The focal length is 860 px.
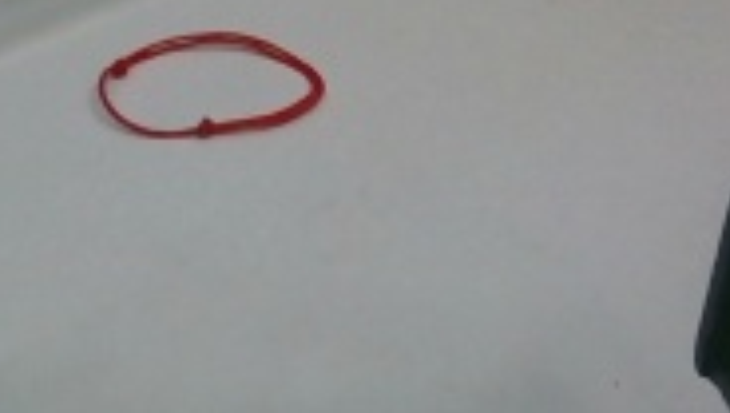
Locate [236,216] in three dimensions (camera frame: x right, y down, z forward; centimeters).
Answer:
(-3.0, 0.2, 19.4)

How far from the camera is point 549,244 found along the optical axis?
199mm

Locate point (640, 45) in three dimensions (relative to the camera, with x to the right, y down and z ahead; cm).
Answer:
(7.5, -4.5, 25.8)

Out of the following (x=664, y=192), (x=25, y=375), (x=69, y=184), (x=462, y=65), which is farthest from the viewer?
(x=462, y=65)

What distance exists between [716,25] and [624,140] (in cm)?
6.6

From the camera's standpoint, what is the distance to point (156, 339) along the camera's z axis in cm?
16.7

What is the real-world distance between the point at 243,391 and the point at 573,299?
0.071 m

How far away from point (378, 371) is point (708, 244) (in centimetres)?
8.2

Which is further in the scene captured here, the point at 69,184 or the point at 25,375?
the point at 69,184

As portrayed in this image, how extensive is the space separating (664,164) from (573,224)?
0.111 ft

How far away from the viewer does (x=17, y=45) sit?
23.1cm

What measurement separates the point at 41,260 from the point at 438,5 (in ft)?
0.474

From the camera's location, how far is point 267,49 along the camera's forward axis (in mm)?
240

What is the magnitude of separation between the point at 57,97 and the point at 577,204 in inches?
5.15

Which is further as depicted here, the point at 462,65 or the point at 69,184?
the point at 462,65

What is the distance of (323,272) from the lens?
0.607 ft

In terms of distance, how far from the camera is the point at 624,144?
22.6 cm

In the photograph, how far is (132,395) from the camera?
0.158 meters

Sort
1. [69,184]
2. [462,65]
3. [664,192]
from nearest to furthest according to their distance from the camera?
[69,184]
[664,192]
[462,65]

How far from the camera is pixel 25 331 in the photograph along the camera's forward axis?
16.4 cm

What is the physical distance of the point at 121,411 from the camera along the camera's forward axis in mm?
155

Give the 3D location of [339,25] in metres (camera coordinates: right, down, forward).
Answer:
(-0.008, -0.053, 0.253)

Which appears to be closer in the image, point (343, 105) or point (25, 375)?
point (25, 375)
